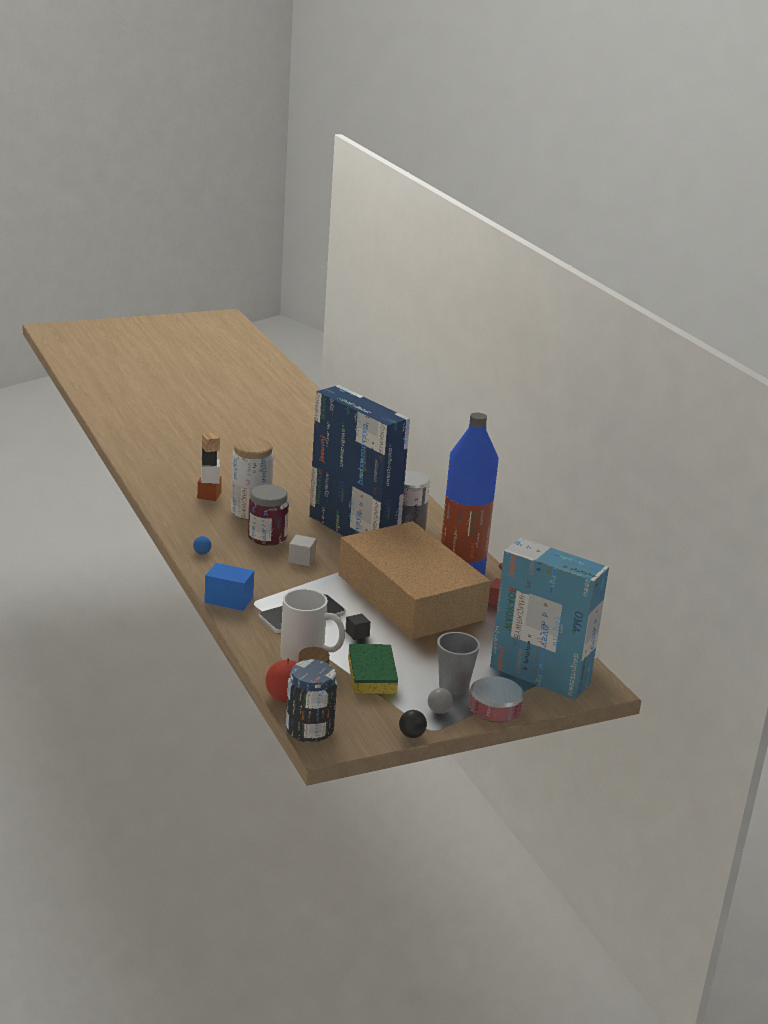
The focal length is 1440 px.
Q: How far apart, point to point, are the box @ (357, 462) and the block @ (302, 550)?
A: 0.20 metres
Q: How far from the camera would you say the box @ (357, 462) is?
A: 2.68 metres
Q: Let me know whether point (467, 594) is farther from the camera than 1 metre. Write 1 for yes and 0 for no.
A: 1
Q: Estimate, in the real 3D scene, the distance from point (457, 491) to point (390, 454).
A: 0.15 metres
Q: Does the block @ (302, 550) lie beyond 1 metre of the camera? Write 1 for yes and 0 for no.
A: 1
